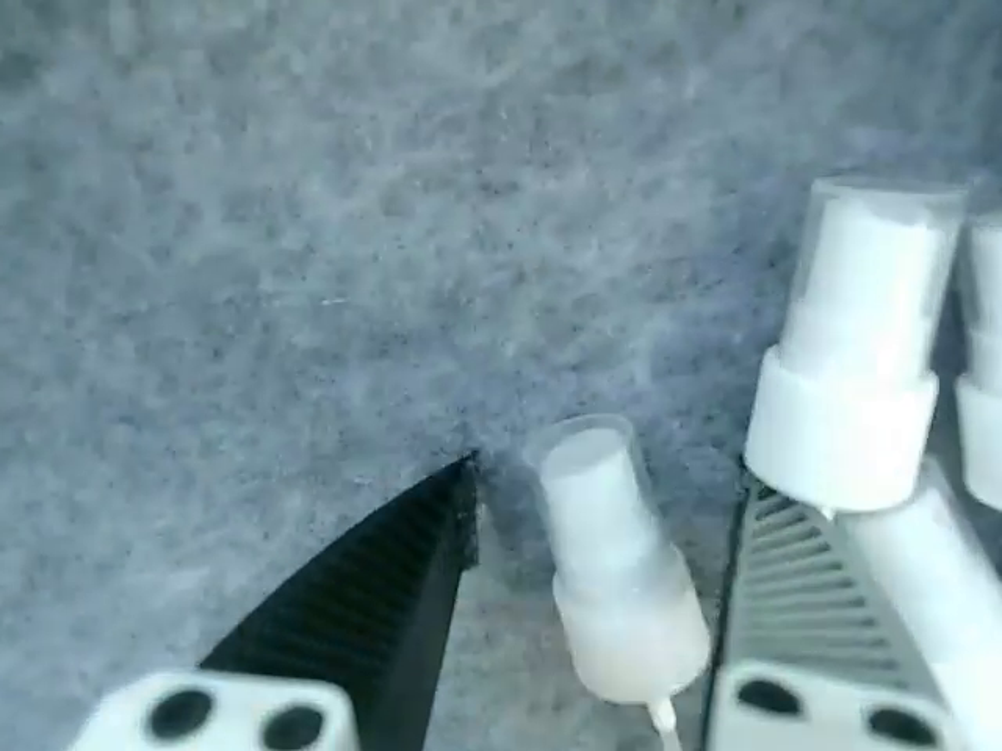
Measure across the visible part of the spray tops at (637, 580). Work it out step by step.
Real span ~ 2.1 cm
Opposite edges: (556, 604), (687, 566)
Apparent span = sqrt((687 - 556)**2 + (604 - 566)**2) = 136 px
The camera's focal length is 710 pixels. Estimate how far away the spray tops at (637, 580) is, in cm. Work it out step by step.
Depth = focal length * real span / apparent span = 710 * 2.1 / 136 = 11.0 cm
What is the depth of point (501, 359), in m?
0.105
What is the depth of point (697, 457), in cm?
11.0
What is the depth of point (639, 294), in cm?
10.0
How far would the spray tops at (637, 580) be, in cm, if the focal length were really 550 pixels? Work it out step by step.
Depth = focal length * real span / apparent span = 550 * 2.1 / 136 = 8.5 cm
